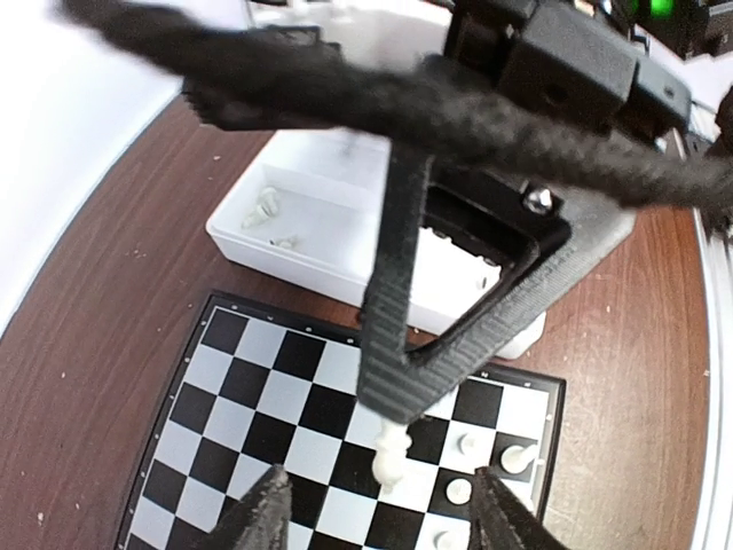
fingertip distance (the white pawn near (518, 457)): 0.16 m.
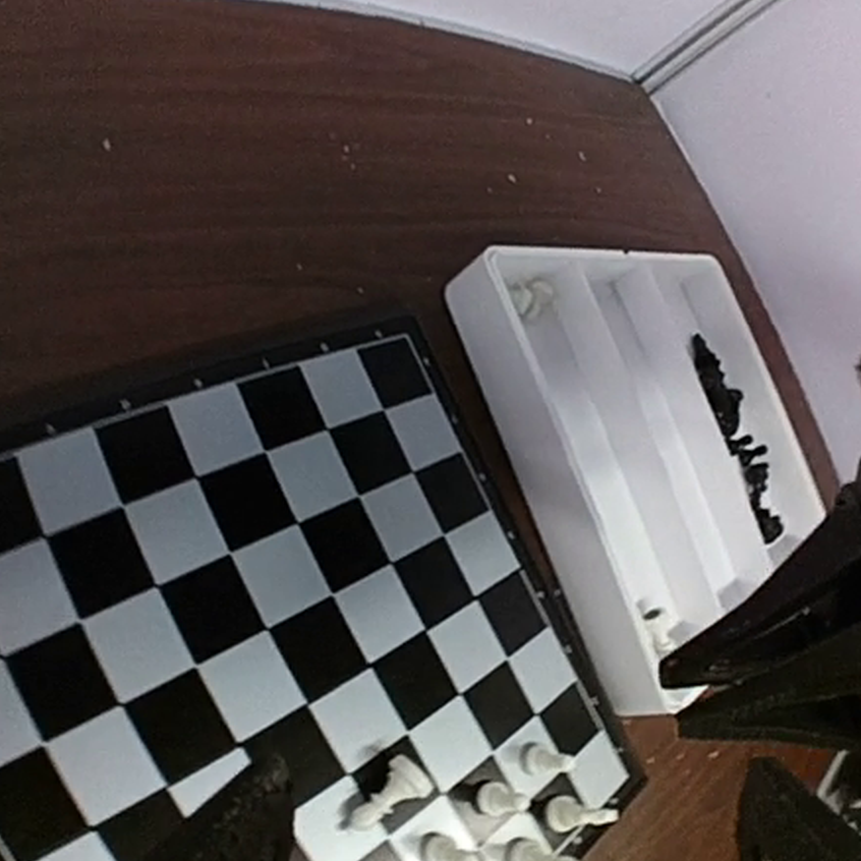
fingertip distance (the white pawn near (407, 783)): 0.17 m.
